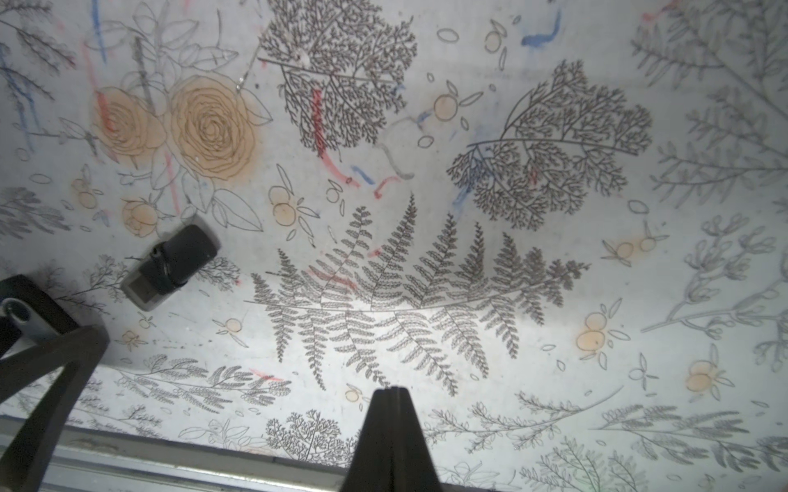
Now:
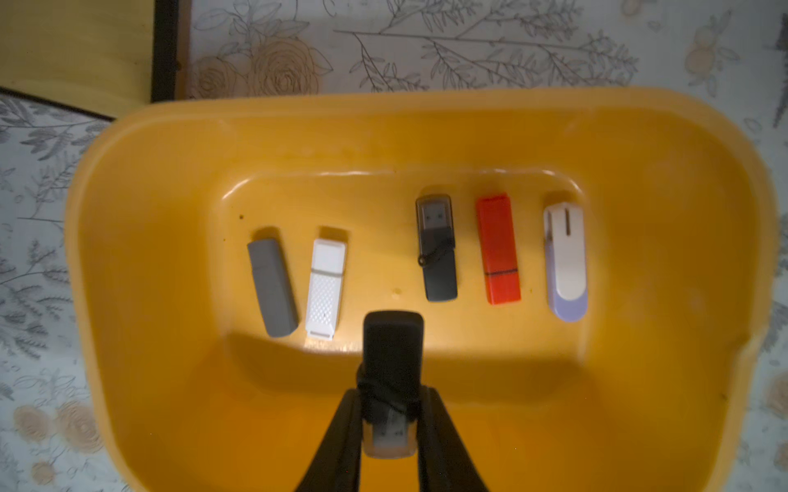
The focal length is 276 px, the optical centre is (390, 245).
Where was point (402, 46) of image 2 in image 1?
out of view
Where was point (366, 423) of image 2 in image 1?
moved
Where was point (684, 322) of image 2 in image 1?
out of view
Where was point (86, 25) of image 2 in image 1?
out of view
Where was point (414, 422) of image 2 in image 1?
moved
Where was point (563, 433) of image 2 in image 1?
out of view
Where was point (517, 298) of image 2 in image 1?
out of view
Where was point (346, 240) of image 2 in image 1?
out of view
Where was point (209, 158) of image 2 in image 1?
out of view
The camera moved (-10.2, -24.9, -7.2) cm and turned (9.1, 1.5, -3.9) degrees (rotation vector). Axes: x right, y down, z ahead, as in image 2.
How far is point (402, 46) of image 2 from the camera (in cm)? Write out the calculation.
Match in image 1: out of view, so can't triangulate
Estimated depth ≈ 14.7 cm
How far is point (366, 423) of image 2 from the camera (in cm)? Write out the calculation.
Match in image 1: it moved, so can't triangulate
Estimated depth ≈ 8.8 cm
